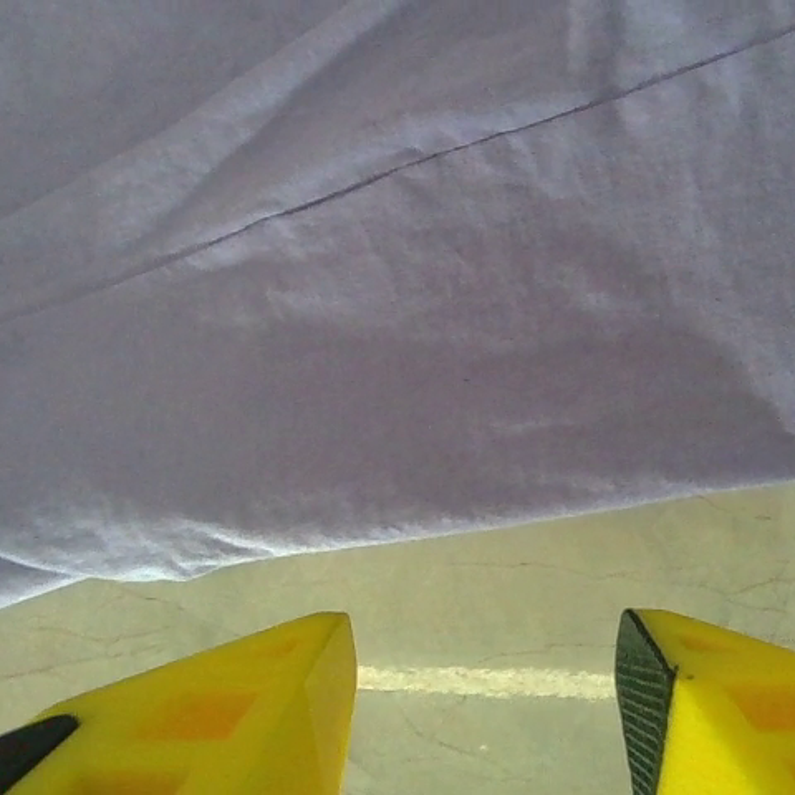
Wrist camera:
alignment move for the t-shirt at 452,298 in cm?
0.8 cm left / 1.9 cm up
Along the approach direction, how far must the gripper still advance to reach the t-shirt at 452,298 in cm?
10.3 cm
